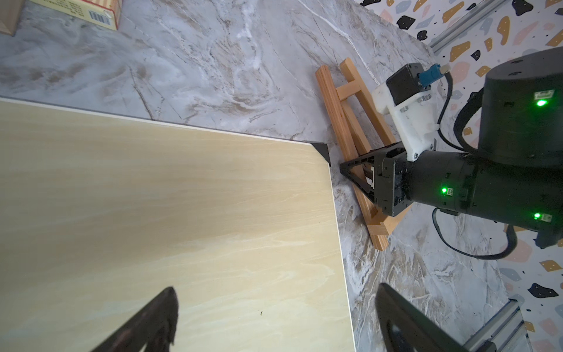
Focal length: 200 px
- shift to point the gripper at the easel near (330, 100) (cm; positive means right and down): [8, -6]
- axial distance tip to the easel near (330, 100) (cm): 25
